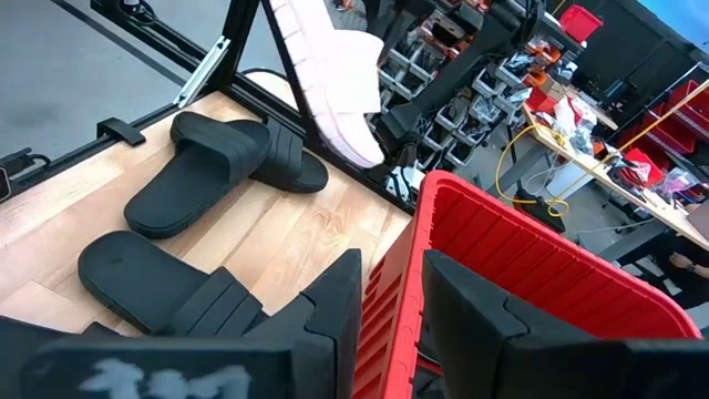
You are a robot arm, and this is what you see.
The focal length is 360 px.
Seen from the camera, the spot at pixel <133, 294> lies at a depth of 14 in.
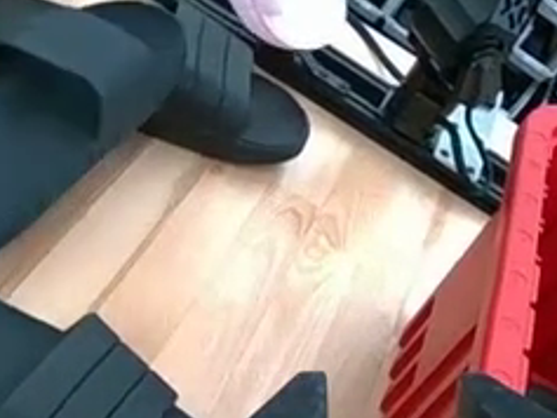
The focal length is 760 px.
Seen from the camera, the spot at pixel <551, 48> lies at a depth of 90 in.
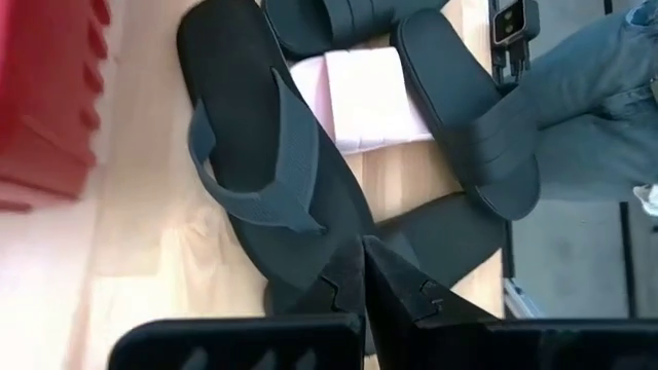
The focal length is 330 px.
Seen from the camera, the spot at pixel <549, 231> lies at a depth of 64 in.
